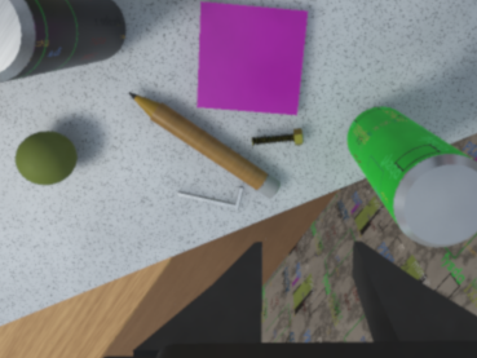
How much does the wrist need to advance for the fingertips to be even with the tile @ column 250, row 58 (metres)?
About 0.174m.
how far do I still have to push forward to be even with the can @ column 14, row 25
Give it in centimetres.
About 4.8cm.
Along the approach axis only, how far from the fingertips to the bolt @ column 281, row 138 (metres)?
About 0.175m.
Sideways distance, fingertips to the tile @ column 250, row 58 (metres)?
0.029m left.
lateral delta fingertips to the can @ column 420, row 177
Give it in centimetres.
6.2cm right.
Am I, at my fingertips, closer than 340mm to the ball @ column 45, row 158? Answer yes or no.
Yes.
